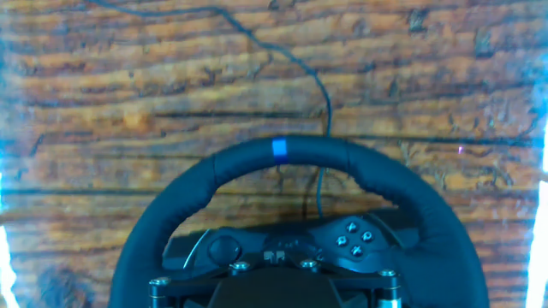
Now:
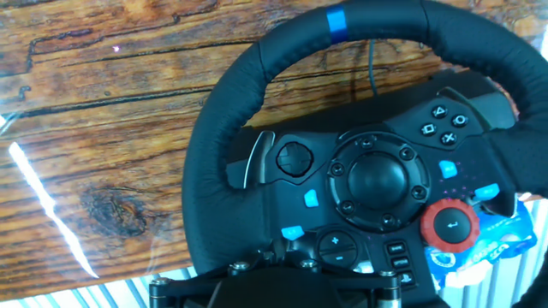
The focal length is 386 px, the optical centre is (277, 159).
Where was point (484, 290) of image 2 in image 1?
out of view
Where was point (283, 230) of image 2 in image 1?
hidden
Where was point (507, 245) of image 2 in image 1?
out of view
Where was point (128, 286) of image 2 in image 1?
out of view
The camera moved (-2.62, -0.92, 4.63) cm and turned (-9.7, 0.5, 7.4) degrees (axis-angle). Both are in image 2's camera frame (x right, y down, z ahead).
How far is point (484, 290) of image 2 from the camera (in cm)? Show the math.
Match in image 1: out of view, so can't triangulate
Estimated depth ≈ 59.8 cm
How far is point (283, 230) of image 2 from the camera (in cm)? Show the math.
Match in image 1: hidden, so can't triangulate
Estimated depth ≈ 26.2 cm
